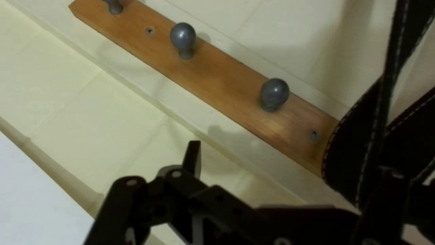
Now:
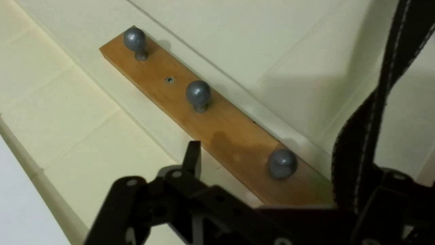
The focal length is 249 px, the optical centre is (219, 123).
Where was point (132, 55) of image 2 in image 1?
[106, 10]
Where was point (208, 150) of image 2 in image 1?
[200, 97]
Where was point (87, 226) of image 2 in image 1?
[88, 185]
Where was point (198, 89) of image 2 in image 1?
[182, 31]
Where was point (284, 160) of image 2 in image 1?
[275, 89]
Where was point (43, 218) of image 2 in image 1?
[41, 182]
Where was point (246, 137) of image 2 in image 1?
[235, 77]
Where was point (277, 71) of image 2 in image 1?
[256, 16]
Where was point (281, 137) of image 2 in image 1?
[269, 76]
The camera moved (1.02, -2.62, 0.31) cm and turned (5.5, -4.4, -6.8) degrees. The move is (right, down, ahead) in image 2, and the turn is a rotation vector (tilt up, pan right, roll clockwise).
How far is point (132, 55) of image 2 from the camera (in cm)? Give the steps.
Same point in image 1: (106, 10)
Lens distortion: small
Corrected for the turn = (106, 10) rotated by (-5.5, 4.4, 6.8) degrees = (144, 30)
Shift in y = 30 - 55 = -25 px
Pixels from centre = 30 - 123 = -93 px
Depth = (focal length * move down - pixels from centre * move ahead) / shift = (249 * (-2.62) - (-93) * 0.31) / (-25) = (-652.38 - (-28.83)) / (-25) = -623.55 / (-25) = 24.9 cm
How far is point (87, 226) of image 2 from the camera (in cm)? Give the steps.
Same point in image 1: (88, 185)
Lens distortion: small
Corrected for the turn = (88, 185) rotated by (-5.5, 4.4, 6.8) degrees = (101, 193)
Shift in y = 193 - 226 = -33 px
Pixels from centre = 193 - 123 = 70 px
Depth = (focal length * move down - pixels from centre * move ahead) / shift = (249 * (-2.62) - 70 * 0.31) / (-33) = (-652.38 - 21.7) / (-33) = -674.08 / (-33) = 20.4 cm
